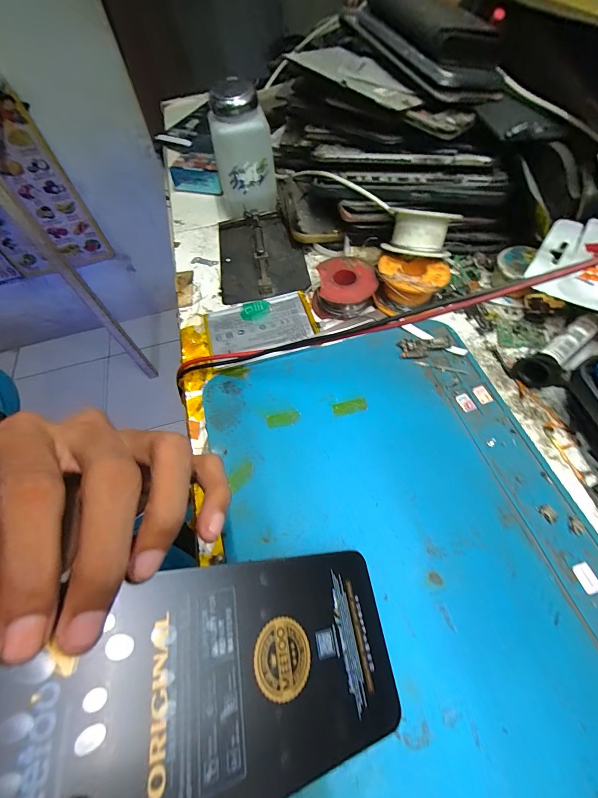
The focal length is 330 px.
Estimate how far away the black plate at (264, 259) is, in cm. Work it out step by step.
Opposite edges: (220, 271), (304, 254)
Real span ≈ 8.0 cm
Span in the image = sqrt((304 - 220)^2 + (271 - 254)^2) = 86 px
Distance = focal length * real span / span in the image = 330 * 8.0 / 86 = 30.7 cm
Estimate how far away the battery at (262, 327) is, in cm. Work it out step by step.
Opposite edges: (208, 336), (311, 313)
Real span ≈ 8.6 cm
Span in the image = sqrt((311 - 208)^2 + (336 - 313)^2) = 106 px
Distance = focal length * real span / span in the image = 330 * 8.6 / 106 = 26.8 cm
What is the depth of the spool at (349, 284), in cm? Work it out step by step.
Opposite edges: (316, 288), (377, 288)
Real span ≈ 4.9 cm
Span in the image = 377 - 316 = 61 px
Distance = focal length * real span / span in the image = 330 * 4.9 / 61 = 26.5 cm
